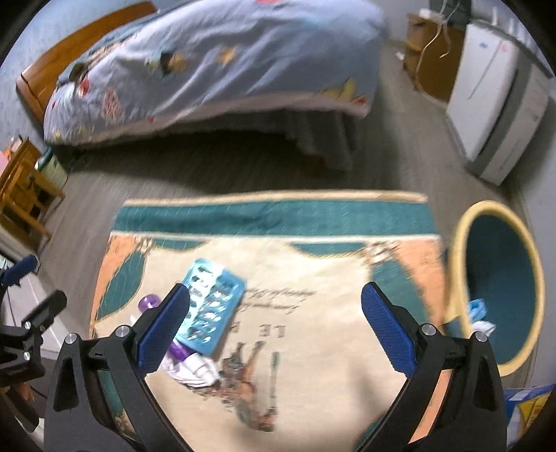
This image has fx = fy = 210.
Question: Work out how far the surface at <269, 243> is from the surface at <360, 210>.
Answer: approximately 12.2 cm

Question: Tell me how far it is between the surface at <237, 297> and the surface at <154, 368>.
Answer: approximately 16.4 cm

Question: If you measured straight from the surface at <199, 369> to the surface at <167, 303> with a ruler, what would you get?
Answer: approximately 14.3 cm

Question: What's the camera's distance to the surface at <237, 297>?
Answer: approximately 22.5 cm

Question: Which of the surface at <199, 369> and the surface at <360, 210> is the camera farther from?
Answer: the surface at <360, 210>

